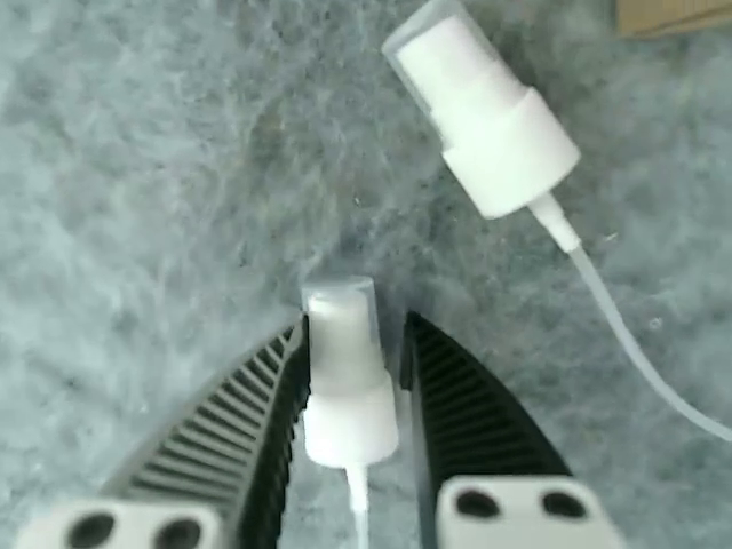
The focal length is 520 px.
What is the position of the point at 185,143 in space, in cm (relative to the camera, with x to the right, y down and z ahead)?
(-4.3, -3.2, 12.4)

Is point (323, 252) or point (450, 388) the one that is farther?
point (323, 252)

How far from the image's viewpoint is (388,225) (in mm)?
126

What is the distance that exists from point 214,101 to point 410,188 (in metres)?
0.050

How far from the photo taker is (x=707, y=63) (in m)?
0.115

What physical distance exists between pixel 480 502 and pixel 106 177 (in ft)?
0.363

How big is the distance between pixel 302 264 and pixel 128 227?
0.044m

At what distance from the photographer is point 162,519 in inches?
2.80

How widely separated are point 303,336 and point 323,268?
20mm

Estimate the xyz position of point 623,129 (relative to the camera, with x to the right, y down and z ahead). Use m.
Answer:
(0.059, -0.034, 0.119)

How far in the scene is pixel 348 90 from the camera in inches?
4.69

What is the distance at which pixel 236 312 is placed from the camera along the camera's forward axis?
133mm

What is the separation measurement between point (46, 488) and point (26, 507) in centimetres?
1.0

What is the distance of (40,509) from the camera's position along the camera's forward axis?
0.498 ft

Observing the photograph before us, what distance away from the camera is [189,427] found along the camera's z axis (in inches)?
3.71

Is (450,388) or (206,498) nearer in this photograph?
(206,498)

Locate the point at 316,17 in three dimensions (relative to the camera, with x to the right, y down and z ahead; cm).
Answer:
(-1.1, -5.8, 11.6)

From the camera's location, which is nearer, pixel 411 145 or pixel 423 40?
pixel 423 40

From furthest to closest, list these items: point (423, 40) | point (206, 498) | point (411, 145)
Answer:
point (411, 145) > point (423, 40) > point (206, 498)

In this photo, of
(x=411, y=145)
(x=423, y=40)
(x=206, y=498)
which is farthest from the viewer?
(x=411, y=145)

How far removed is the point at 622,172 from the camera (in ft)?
0.399

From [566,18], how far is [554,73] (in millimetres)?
11

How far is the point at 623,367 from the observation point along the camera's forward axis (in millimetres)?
133
